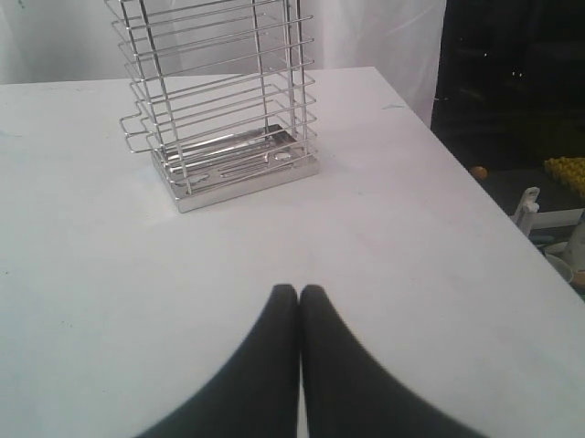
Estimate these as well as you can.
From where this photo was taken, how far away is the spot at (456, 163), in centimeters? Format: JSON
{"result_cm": 52.5}
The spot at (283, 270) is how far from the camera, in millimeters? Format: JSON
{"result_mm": 375}
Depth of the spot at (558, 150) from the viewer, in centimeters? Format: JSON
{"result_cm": 174.8}
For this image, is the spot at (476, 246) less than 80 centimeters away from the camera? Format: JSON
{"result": true}
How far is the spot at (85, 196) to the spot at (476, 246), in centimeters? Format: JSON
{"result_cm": 38.0}
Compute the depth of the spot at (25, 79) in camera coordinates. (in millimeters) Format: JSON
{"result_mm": 762}
